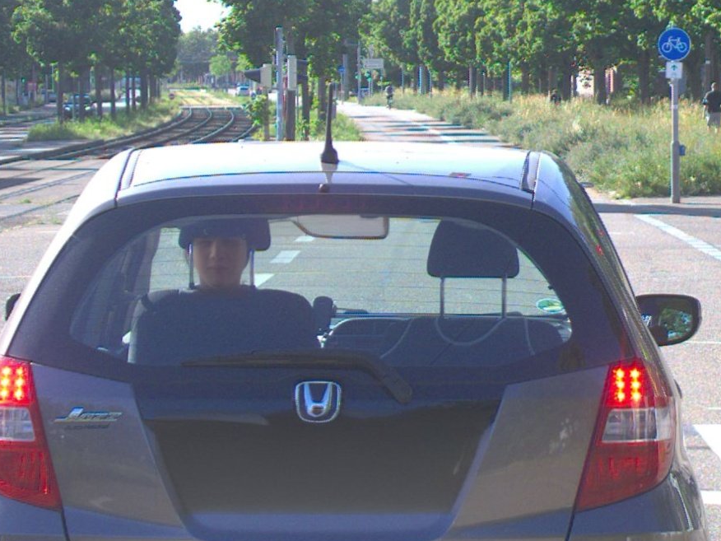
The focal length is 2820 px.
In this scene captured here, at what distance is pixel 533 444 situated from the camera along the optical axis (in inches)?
226

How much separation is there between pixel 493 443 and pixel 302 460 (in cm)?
39

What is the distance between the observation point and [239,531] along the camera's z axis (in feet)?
18.9

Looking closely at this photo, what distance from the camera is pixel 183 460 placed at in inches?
229

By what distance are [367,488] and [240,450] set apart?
27 centimetres

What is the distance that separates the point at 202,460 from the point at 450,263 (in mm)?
1557

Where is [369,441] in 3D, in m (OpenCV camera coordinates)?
(0.02, 0.35, 5.78)

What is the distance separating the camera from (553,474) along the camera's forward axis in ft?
18.9

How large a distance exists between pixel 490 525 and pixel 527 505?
94 mm

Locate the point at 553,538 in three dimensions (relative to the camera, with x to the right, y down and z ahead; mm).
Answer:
(394, 543, 5751)

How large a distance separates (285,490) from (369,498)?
0.17 metres

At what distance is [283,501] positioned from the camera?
19.0 ft

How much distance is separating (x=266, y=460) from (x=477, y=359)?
1557 mm

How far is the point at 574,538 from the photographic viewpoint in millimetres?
5765

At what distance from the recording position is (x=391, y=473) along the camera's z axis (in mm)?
5830

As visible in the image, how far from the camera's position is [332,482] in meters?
5.85

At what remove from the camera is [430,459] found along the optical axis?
5.75 metres

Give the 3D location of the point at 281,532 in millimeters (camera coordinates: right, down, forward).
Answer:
(-161, 526, 5749)
